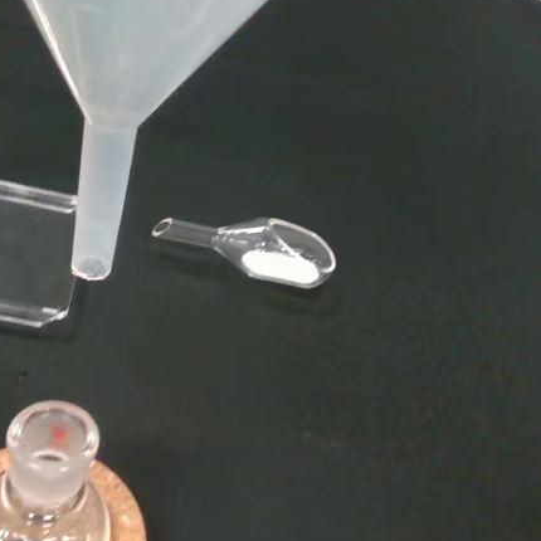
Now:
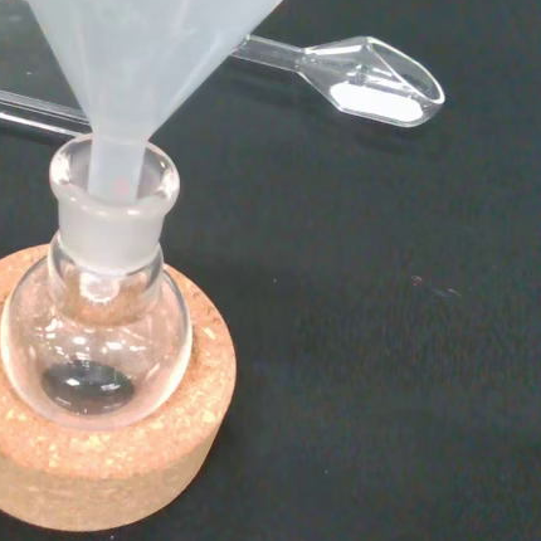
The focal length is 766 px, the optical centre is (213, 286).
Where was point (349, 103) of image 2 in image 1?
[258, 269]
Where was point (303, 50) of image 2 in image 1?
[217, 230]
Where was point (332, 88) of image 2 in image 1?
[244, 257]
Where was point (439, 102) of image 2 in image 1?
[330, 270]
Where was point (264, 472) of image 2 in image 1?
out of view
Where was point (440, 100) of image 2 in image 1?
[331, 267]
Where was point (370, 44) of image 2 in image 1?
[271, 226]
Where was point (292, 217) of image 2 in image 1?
[206, 384]
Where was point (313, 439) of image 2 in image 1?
out of view
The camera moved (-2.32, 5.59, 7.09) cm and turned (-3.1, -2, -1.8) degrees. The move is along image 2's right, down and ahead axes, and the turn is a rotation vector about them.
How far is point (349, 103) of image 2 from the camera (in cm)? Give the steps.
Match in image 1: (258, 269)
Lens distortion: small
Without the rotation = (258, 269) rotated by (3.1, 2, 1.8) degrees = (286, 229)
Shift in y = 229 − 103 = 126 px
Pixels from centre = 229 − 286 = -57 px
Depth = (focal length × move down − pixels from centre × move ahead) ÷ shift = (766 × 5.59 − (-57) × 7.09) ÷ 126 = (4281.94 − (-404.13)) ÷ 126 = 4686.07 ÷ 126 = 37.2 cm
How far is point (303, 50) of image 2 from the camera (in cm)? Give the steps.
Match in image 1: (217, 230)
Lens distortion: small
Without the rotation = (217, 230) rotated by (3.1, 2, 1.8) degrees = (246, 189)
Shift in y = 189 − 50 = 139 px
Pixels from centre = 189 − 286 = -97 px
Depth = (focal length × move down − pixels from centre × move ahead) ÷ shift = (766 × 5.59 − (-97) × 7.09) ÷ 139 = (4281.94 − (-687.73)) ÷ 139 = 4969.67 ÷ 139 = 35.8 cm
